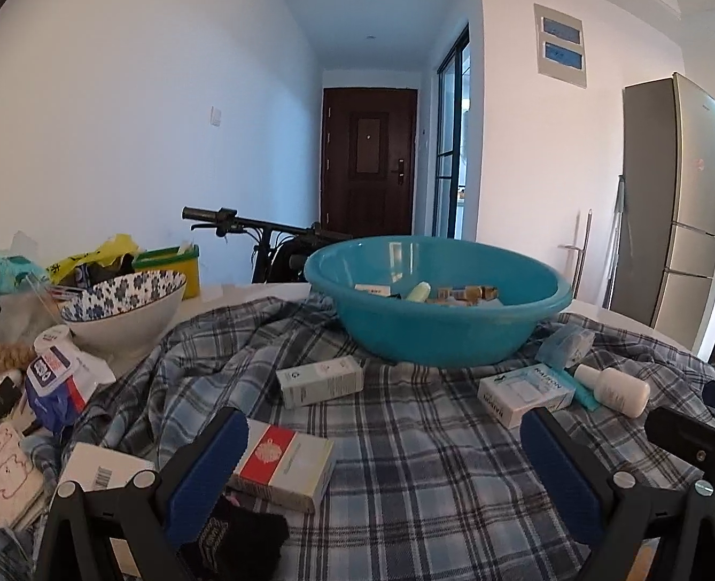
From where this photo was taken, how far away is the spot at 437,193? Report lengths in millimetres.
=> The spot at 437,193 sits 3130 mm from the camera.
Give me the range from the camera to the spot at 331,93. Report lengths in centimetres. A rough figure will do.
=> In camera coordinates, the spot at 331,93 has a depth of 379 cm.
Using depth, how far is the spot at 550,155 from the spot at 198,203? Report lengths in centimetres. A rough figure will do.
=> The spot at 198,203 lies at a distance from the spot at 550,155 of about 174 cm.
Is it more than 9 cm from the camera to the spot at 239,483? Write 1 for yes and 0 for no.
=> 1
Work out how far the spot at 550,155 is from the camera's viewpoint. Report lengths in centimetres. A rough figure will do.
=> The spot at 550,155 appears at a camera distance of 144 cm.
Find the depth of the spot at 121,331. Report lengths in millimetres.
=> Relative to the camera, the spot at 121,331 sits at a depth of 308 mm.
